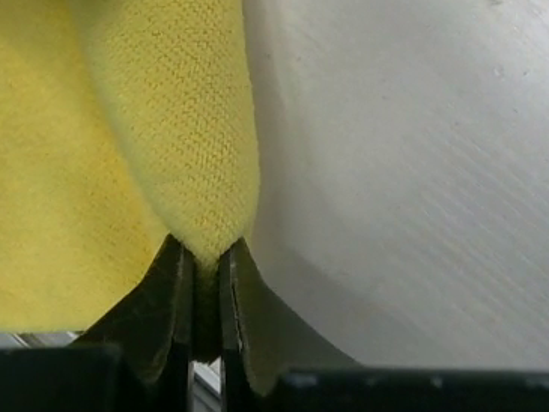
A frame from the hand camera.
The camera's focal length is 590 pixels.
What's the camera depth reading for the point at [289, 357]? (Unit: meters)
Maybe 0.078 metres.

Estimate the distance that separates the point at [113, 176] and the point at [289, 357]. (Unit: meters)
About 0.092 metres, straight-line.

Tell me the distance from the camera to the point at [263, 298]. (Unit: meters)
Depth: 0.102 metres.

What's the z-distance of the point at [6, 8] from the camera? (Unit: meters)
Maybe 0.143 metres.

